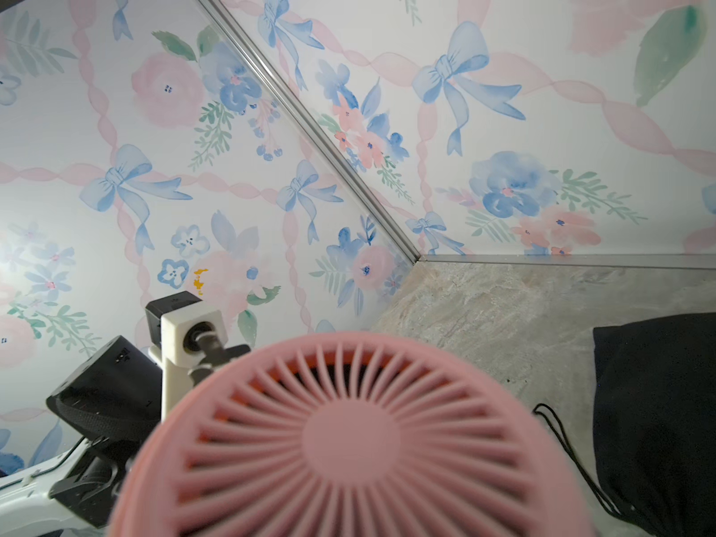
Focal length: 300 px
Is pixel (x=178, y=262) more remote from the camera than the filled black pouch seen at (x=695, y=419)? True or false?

true

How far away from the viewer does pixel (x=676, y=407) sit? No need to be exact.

28 cm or so.

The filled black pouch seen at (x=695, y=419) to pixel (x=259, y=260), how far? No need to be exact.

approx 78 cm

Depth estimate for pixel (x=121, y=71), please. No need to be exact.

64 cm from the camera.

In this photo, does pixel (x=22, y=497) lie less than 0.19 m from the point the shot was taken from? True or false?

false

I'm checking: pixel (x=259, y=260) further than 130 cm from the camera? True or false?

false

